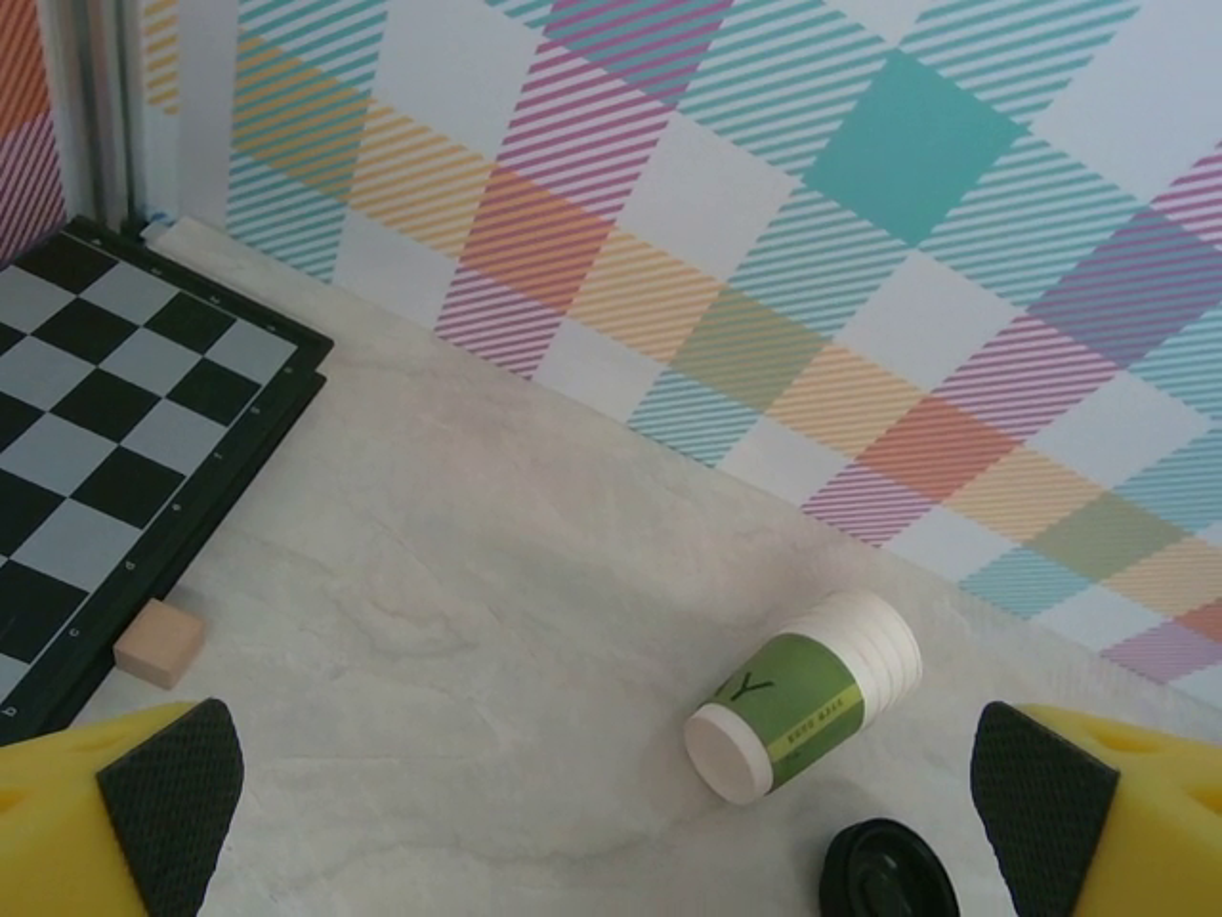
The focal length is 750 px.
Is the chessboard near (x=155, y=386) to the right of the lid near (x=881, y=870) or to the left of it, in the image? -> left
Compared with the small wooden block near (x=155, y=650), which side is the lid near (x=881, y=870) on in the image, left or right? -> right
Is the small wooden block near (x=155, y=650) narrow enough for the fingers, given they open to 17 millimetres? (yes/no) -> no
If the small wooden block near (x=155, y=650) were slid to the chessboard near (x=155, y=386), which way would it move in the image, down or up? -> up
